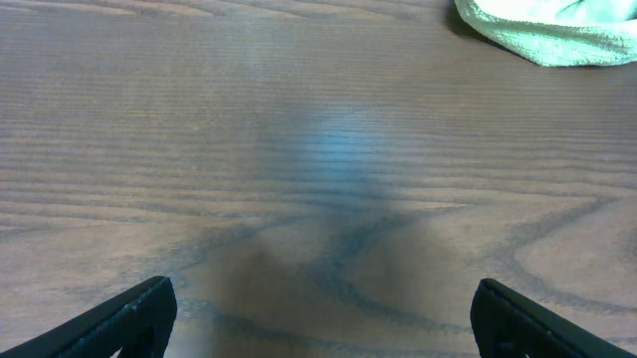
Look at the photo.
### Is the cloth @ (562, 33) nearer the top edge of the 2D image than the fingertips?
Yes.

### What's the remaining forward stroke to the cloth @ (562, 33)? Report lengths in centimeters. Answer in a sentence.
The gripper's remaining advance to be level with the cloth @ (562, 33) is 24.1 cm.

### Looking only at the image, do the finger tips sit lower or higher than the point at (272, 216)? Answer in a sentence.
In the image, the finger tips appear lower than the point at (272, 216).

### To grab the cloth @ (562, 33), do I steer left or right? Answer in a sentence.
To line up with the cloth @ (562, 33), the gripper must shift right.

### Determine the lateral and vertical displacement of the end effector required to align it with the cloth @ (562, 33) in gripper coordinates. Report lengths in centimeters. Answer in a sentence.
Aligning the claw with the cloth @ (562, 33) in the gripper's frame takes 21.4 cm right and 6.4 cm up.

